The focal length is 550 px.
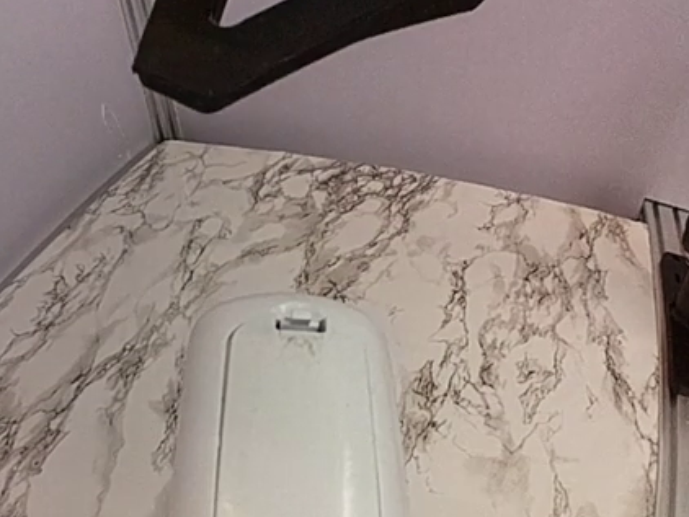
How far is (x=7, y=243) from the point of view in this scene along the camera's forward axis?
0.604 m

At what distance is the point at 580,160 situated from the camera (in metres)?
0.669

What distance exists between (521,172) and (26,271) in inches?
25.34

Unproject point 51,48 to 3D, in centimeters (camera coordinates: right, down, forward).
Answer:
(-37.0, -28.5, 61.3)

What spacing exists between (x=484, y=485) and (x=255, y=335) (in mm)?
335

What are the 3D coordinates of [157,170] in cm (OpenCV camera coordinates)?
(-26.5, -13.0, 75.4)

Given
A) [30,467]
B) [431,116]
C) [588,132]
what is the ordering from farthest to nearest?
[431,116] → [588,132] → [30,467]

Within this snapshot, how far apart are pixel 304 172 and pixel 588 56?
1.283 feet

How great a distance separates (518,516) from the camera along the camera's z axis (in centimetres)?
35.7

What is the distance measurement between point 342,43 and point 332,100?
2.230ft

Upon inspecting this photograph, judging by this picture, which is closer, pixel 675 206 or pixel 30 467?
pixel 30 467

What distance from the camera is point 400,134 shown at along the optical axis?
0.742m

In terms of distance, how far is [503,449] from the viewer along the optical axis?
1.317 feet

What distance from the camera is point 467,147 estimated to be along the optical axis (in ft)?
2.353

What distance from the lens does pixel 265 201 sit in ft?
2.203

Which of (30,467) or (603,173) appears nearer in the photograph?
(30,467)

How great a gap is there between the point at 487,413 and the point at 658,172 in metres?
0.431

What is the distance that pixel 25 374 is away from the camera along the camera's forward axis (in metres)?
0.469

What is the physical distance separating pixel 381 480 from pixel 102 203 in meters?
0.703

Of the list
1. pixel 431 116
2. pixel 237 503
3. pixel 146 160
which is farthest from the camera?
pixel 146 160

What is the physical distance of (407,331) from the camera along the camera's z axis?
500 mm

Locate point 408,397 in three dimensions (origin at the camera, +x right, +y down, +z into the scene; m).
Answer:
(0.054, 0.113, 0.443)

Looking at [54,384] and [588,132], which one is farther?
[588,132]
